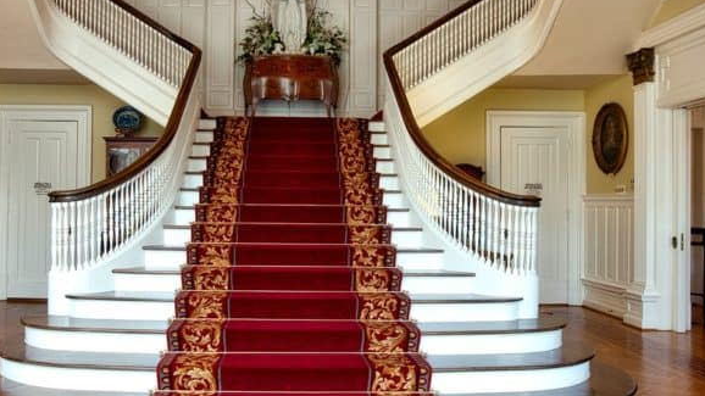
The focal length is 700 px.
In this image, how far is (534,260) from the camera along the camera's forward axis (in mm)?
5009

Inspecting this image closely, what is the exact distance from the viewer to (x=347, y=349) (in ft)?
13.9

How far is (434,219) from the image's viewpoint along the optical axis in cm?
568

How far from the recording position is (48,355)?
399 centimetres

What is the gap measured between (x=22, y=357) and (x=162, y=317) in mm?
897

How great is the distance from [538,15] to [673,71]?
138cm

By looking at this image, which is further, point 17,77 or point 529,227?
point 17,77

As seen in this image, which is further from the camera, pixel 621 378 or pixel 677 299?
pixel 677 299

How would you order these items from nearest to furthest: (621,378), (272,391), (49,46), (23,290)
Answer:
(272,391) → (621,378) → (49,46) → (23,290)

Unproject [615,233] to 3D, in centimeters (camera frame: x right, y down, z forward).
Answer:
(294, 39, 816)

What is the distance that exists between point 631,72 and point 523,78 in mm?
1082

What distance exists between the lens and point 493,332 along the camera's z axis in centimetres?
439

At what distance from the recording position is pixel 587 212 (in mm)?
8832

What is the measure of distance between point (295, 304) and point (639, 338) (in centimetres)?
366

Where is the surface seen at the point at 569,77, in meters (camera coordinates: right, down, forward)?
(2.37, -1.34, 7.92)

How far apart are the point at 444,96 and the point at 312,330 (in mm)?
4101

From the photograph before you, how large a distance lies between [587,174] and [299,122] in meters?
3.68

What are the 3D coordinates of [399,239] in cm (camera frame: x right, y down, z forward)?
(37, 34, 576)

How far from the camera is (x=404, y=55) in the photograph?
308 inches

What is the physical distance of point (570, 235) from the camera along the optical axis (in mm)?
8957

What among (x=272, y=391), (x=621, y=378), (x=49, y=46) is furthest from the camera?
(x=49, y=46)

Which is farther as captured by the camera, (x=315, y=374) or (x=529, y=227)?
(x=529, y=227)

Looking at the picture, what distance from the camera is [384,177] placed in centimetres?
667
